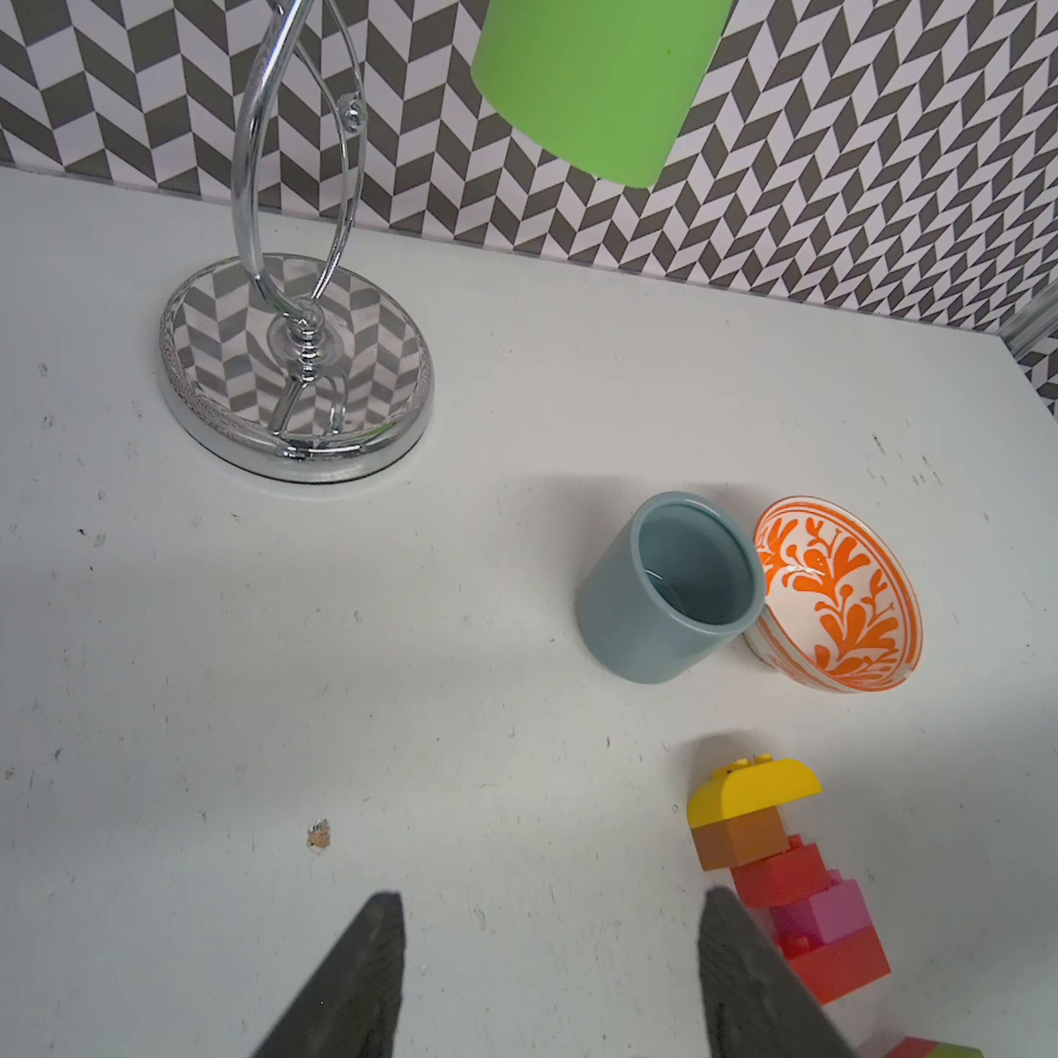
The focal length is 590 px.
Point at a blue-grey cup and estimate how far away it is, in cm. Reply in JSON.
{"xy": [667, 567], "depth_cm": 33.7}
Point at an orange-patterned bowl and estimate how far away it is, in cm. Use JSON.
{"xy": [838, 629], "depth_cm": 37.6}
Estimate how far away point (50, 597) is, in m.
0.256
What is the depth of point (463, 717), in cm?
29.2
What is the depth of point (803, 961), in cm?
26.6
